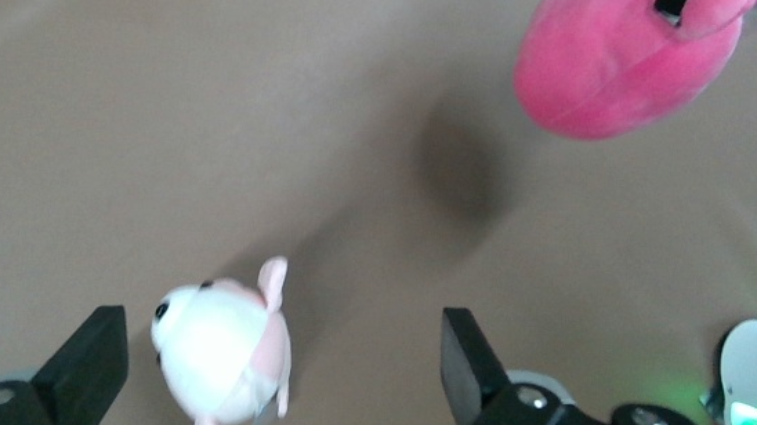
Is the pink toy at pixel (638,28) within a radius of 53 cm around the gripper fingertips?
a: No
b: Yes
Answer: b
